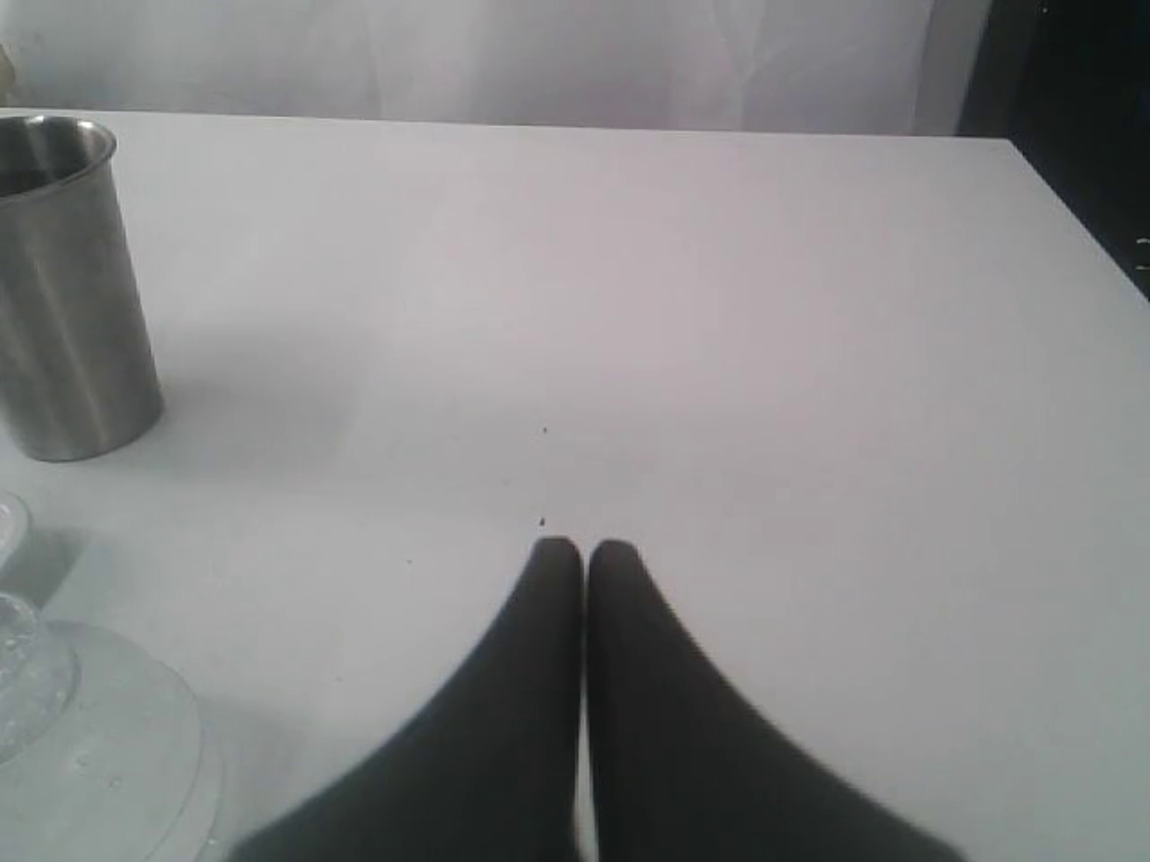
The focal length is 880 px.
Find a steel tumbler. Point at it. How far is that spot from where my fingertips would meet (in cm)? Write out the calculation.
Where the fingertips would meet: at (584, 640), depth ≈ 12.0 cm
Steel tumbler: at (81, 395), depth ≈ 35.9 cm
Ahead = object depth - fingertip depth = 35.9 - 12.0 = 23.9 cm
Right of the fingertips ≈ -19.9 cm
Down from the fingertips ≈ -3.2 cm
Total distance = √(ahead² + right² + down²) = √(23.9² + (-19.9)² + (-3.2)²) = 31.3 cm
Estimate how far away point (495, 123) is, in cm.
76.4
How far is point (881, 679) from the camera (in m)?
0.291
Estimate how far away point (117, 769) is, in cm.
26.5
